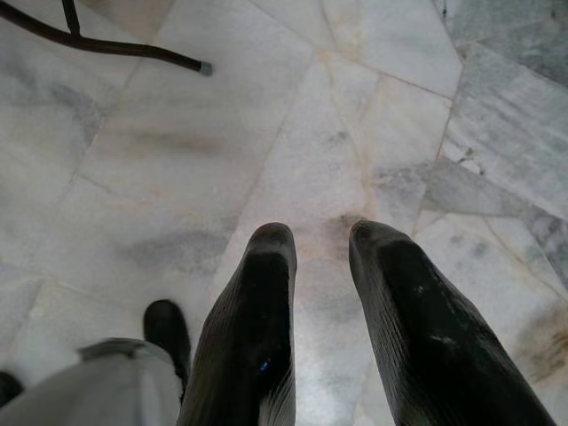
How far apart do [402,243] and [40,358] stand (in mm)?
746

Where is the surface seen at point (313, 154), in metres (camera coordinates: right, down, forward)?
(0.058, -0.111, 0.732)

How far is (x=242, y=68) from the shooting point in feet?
2.501

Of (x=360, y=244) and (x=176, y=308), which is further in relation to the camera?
(x=176, y=308)

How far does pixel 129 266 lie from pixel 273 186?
12.18 inches

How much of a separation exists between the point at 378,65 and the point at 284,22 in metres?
0.230

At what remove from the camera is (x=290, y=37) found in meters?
0.789

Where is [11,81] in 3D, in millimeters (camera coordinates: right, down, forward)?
(-554, -259, 719)

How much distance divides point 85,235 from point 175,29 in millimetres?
471

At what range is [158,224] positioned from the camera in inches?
26.70

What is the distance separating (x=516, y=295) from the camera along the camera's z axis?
27.88 inches

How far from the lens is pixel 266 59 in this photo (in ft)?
2.532

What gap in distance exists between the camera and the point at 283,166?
2.367 ft

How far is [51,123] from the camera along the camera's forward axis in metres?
0.706

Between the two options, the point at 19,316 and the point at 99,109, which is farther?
the point at 99,109

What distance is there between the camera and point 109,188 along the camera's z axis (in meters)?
0.687

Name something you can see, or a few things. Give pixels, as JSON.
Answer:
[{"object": "desk leg", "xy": [107, 45]}]
